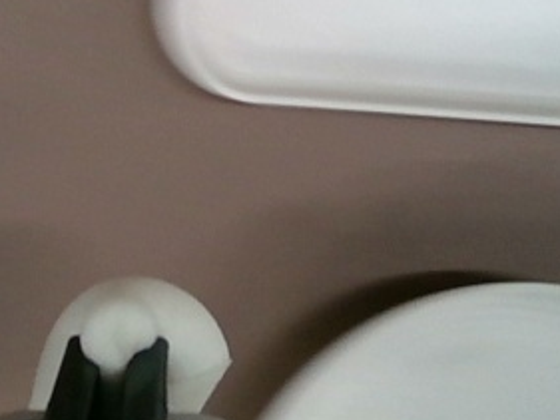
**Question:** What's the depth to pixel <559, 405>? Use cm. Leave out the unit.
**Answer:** 31.4

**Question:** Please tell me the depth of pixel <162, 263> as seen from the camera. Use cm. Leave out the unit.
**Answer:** 28.8

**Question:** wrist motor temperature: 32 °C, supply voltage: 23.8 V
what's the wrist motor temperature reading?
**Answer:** 32 °c

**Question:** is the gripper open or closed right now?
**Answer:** partly open

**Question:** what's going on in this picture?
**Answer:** a dark gripper is at a small pale rounded thing on a brownish surface, with a couple of bigger white objects partly in view.

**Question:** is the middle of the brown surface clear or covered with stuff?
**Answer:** it's clear, with nothing sitting on it.

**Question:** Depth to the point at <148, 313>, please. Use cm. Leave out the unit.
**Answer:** 15.9

